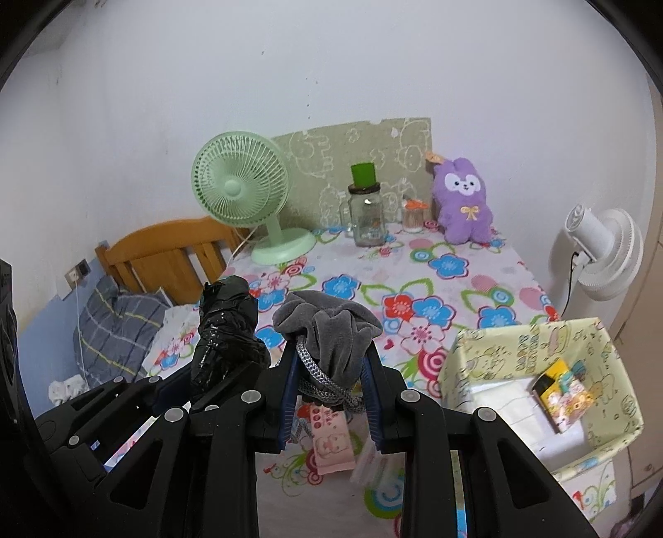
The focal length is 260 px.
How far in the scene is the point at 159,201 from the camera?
2.437ft

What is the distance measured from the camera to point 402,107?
49.9 cm

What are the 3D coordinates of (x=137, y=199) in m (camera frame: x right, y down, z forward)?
(-0.745, -0.329, 0.746)

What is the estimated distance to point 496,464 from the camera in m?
0.04

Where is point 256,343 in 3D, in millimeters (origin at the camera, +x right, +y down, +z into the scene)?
(-41, 34, 139)

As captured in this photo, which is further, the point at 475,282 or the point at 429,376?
the point at 475,282

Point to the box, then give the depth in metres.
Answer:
(538,372), 0.211 metres

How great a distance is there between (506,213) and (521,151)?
0.638 feet

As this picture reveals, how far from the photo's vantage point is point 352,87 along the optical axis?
487 mm

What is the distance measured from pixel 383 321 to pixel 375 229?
0.24m

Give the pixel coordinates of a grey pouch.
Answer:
(329,331)

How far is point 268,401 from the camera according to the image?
0.254 ft

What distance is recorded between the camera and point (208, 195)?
47.2cm

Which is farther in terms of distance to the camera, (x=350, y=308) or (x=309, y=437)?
(x=309, y=437)

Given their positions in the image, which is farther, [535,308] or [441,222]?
[441,222]

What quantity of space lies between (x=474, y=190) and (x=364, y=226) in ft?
0.92

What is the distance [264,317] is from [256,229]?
412 millimetres

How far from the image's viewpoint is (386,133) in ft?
1.79

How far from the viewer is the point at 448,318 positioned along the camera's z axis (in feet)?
1.18
